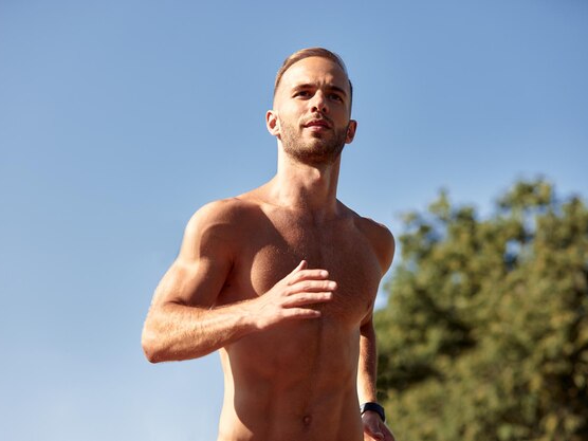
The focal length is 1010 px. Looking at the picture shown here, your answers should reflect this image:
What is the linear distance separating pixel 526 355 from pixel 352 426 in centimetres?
3209

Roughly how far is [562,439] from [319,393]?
32.2 meters

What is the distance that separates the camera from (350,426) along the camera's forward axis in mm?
5745

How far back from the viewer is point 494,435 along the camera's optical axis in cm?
3585

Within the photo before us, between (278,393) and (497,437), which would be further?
(497,437)

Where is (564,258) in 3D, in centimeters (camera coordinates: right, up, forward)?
(982, -138, 3694)

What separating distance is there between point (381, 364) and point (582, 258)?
864 cm

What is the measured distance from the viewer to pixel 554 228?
39.5m

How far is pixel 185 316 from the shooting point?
4.94 meters

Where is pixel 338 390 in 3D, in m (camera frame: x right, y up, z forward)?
(0.25, -0.95, 5.67)

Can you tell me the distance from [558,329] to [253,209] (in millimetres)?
32067

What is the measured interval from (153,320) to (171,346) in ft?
0.67

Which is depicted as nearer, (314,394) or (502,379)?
(314,394)

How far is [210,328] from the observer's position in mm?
4778

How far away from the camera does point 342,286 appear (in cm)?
568

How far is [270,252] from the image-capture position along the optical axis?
18.0 feet

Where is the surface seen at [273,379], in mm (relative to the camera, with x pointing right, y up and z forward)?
(-111, -856, 5472)

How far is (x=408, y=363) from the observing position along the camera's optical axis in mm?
40201

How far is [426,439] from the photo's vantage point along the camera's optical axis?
119 ft

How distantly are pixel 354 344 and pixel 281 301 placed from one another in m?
1.40

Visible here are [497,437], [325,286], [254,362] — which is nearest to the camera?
[325,286]

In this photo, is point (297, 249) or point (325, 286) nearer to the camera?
point (325, 286)

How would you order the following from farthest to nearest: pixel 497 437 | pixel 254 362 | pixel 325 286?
pixel 497 437 → pixel 254 362 → pixel 325 286
